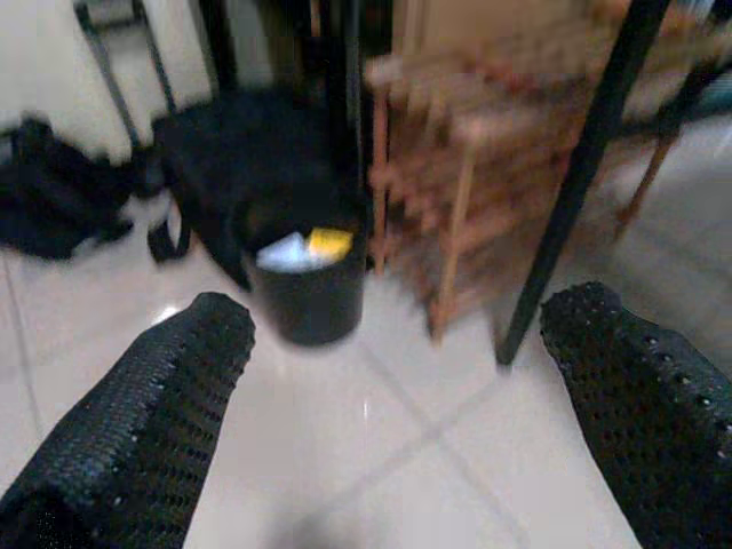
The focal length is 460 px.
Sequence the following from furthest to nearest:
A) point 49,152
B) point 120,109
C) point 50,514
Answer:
point 120,109 → point 49,152 → point 50,514

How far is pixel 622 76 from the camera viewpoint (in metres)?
0.46

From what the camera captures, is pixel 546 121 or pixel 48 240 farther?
pixel 48 240

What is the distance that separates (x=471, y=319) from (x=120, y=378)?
2.935 feet

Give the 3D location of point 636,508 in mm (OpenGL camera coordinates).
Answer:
(42, -37, -72)

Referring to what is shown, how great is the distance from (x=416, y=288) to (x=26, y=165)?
802 mm

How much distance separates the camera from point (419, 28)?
0.70 metres

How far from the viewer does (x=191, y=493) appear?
0.07 metres

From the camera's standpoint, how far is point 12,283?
1.02 metres

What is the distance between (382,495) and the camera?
721 mm

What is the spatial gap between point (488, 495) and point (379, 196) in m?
0.53

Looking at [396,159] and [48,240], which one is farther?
[48,240]

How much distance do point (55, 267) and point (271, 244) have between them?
0.56 m

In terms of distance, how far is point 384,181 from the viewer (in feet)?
2.64

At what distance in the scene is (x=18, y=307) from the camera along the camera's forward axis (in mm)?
967

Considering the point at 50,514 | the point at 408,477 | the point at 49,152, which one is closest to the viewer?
the point at 50,514

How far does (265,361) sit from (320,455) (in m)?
0.21

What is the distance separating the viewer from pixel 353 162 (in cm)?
83.1

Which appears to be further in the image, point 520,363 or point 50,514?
point 520,363

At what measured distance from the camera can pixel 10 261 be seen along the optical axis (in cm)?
106.9

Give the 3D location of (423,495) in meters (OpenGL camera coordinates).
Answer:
(0.087, -0.351, -0.723)

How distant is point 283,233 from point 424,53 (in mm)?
405

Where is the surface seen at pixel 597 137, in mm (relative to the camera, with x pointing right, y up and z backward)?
(252, 146, -506)
